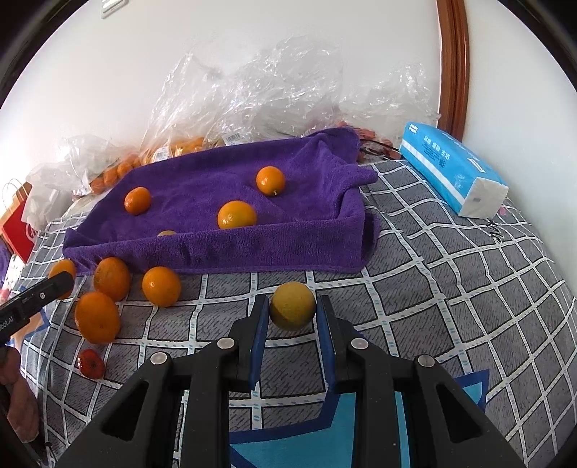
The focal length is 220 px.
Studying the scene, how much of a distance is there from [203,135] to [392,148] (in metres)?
0.346

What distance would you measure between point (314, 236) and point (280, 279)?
4.0 centimetres

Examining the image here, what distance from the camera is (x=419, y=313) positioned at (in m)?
0.124

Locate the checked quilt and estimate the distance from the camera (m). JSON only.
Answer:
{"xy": [451, 288], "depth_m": 0.135}

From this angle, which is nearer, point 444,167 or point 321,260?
point 321,260

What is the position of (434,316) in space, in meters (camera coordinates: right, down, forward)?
(0.092, 0.047, 0.117)

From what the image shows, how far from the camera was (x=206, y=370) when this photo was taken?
5.8cm

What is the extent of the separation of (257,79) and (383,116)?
0.236m

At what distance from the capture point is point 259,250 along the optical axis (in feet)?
0.520

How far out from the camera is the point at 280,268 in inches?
6.47

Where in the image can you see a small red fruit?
(90,364)

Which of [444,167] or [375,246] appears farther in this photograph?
[444,167]

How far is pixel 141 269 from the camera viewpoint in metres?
0.165

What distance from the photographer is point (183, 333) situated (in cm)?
13.2

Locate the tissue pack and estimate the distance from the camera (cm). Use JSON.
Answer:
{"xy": [451, 173], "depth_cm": 19.4}

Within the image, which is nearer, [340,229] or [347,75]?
[340,229]

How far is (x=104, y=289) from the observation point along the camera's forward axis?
0.438ft

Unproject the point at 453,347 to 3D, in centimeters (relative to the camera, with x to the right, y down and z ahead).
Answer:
(9.7, 6.2, 9.8)

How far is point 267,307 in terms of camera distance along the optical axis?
0.105m

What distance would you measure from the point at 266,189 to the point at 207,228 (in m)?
0.075
